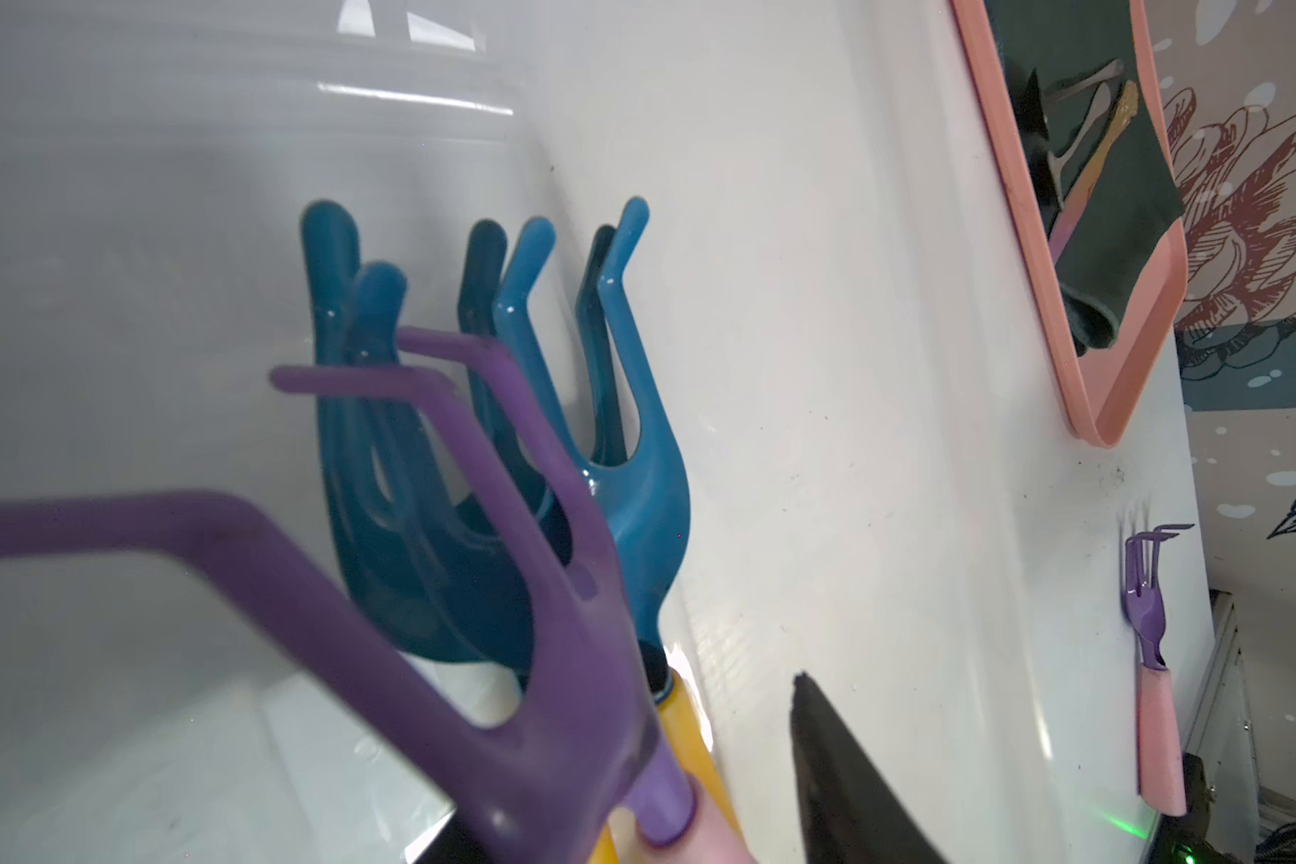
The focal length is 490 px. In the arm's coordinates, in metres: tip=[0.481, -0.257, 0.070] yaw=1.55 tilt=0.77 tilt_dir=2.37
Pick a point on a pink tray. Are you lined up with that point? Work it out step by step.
Pink tray: pixel (1102, 379)
Spot straight below the gripper: (579, 622)
Offset right in the picture ≈ 0.397 m
Offset up in the picture ≈ 0.094 m
Picture right, in the arm's axes = (cos(yaw), sin(yaw)) = (cos(1.55), sin(1.55)) = (0.021, 1.000)
Picture up, in the arm's axes = (-sin(yaw), cos(yaw)) = (-1.000, 0.021)
Move = offset right · picture right + offset up · picture up = 0.397 · (0.021, 1.000) + 0.094 · (-1.000, 0.021) = (-0.086, 0.399) m
New position = tip + move = (0.481, -0.257) + (-0.086, 0.399) = (0.395, 0.142) m
Distance to move = √((-0.086)² + 0.399²) = 0.408 m
Lined up (within 0.02 m)? 0.408 ≥ 0.02, so no
